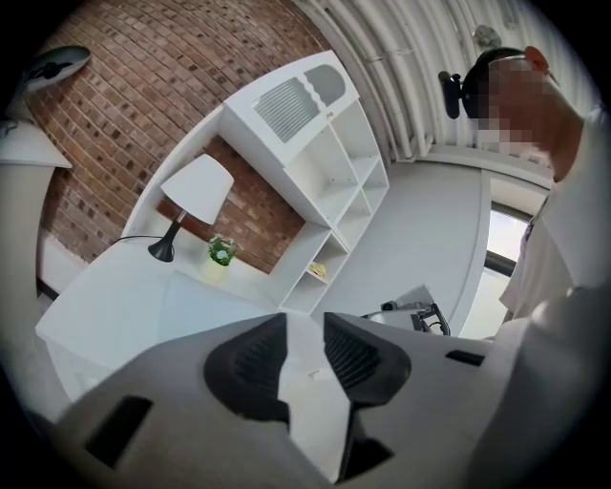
how far away is the spot at [350, 243] from the camera in this shot
A. 2176 millimeters
B. 971 millimeters
C. 3257 millimeters
D. 1453 millimeters
B. 971 millimeters
Could you estimate how far the spot at [358, 139] is from the camera?
A. 480 millimeters
B. 815 millimeters
C. 283 millimeters
D. 1383 millimeters
B. 815 millimeters
Find the distance between the spot at [403, 212] and the camera.
A. 713 millimeters
B. 1171 millimeters
B. 1171 millimeters
